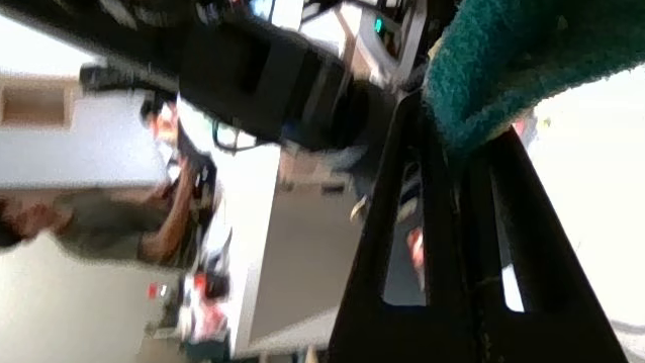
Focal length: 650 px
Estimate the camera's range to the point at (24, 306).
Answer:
Around 152.5 inches.
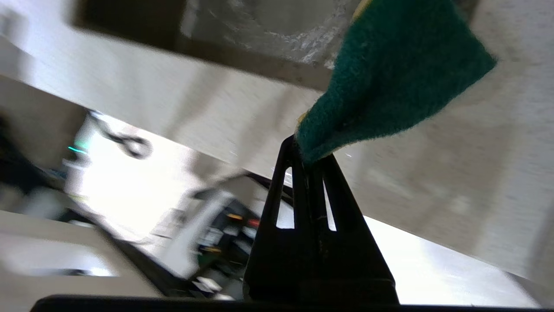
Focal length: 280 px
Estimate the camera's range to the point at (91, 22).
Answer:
Around 16.8 inches.
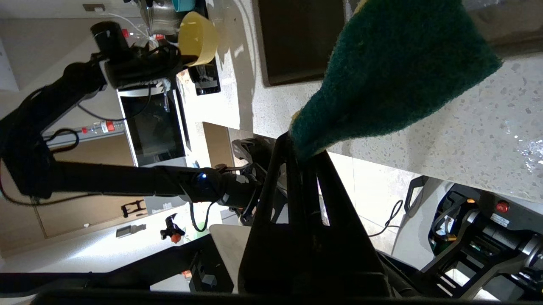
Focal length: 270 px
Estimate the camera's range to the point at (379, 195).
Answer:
Around 58.8 inches.
